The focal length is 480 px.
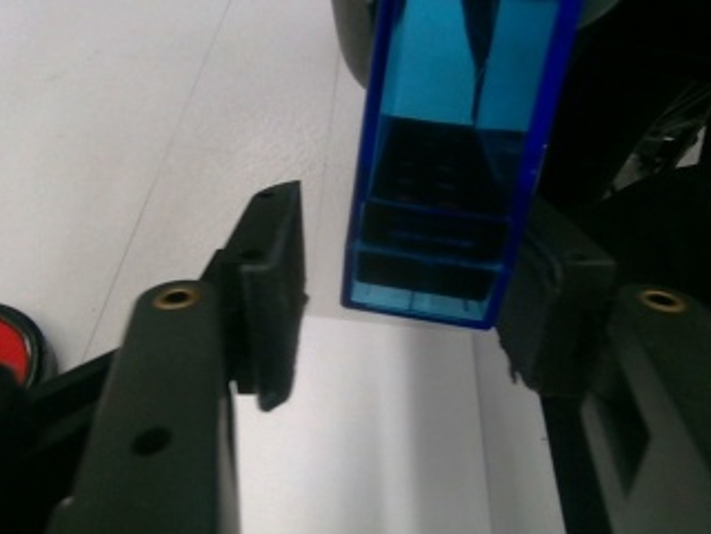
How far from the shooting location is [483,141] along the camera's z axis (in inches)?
3.33

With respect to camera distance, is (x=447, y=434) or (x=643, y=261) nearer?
(x=447, y=434)

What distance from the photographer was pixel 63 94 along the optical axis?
0.967 ft

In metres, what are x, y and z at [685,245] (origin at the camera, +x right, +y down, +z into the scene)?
(0.205, -0.013, 0.295)

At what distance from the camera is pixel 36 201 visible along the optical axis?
24.5 cm

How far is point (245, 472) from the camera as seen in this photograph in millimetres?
184

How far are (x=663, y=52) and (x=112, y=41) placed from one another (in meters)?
0.372

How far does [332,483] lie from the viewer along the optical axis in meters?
0.186

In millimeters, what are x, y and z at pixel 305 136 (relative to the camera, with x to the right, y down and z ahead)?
(-31, -82, 303)

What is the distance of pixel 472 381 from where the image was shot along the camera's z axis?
220 mm

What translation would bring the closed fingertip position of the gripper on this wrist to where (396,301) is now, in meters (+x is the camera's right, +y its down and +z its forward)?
(0.002, 0.011, -0.014)

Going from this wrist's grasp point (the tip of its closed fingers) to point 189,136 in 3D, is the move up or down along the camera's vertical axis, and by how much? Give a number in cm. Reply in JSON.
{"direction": "up", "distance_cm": 7.3}

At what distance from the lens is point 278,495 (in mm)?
180

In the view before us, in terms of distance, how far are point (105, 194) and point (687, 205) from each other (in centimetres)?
34.9

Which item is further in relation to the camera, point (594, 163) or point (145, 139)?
point (594, 163)

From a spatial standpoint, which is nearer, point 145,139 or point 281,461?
point 281,461

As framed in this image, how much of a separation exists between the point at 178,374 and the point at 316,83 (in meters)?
0.310

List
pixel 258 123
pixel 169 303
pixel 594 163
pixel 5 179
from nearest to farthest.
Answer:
pixel 169 303 → pixel 5 179 → pixel 258 123 → pixel 594 163

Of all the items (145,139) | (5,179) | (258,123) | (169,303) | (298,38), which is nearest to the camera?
(169,303)

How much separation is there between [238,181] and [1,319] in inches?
5.12

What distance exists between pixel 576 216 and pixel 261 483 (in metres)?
0.252

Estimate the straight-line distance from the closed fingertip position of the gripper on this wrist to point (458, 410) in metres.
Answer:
0.129

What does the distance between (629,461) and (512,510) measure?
136 mm

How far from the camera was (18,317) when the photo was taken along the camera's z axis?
0.637 feet

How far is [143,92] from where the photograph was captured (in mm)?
307

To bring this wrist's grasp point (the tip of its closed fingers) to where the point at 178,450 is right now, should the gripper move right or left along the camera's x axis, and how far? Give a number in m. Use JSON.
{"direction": "left", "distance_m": 0.025}

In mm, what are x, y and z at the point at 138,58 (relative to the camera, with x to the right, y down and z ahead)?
(-147, -141, 327)
